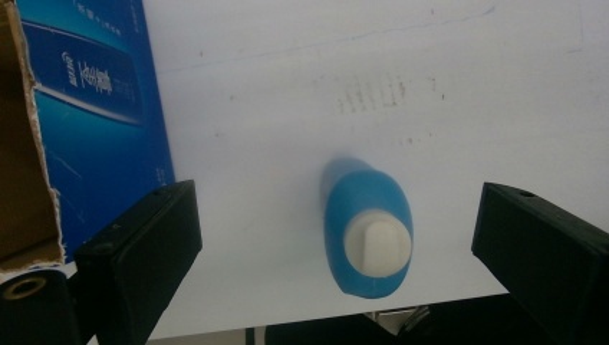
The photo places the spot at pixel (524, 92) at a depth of 304 mm.
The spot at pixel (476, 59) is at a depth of 302 mm.
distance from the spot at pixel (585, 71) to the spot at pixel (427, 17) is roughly 163 mm
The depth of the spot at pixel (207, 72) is 309 mm.
